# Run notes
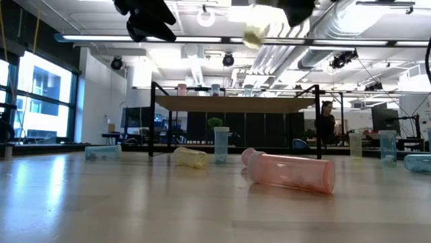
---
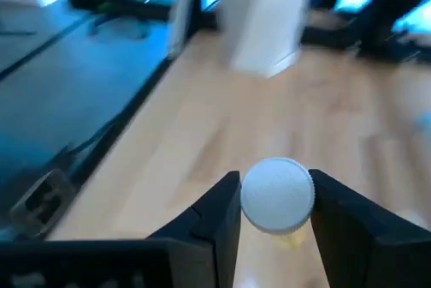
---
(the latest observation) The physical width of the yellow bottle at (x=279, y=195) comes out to 0.027 m.
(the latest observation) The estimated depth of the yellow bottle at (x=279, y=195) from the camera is 0.095 m.
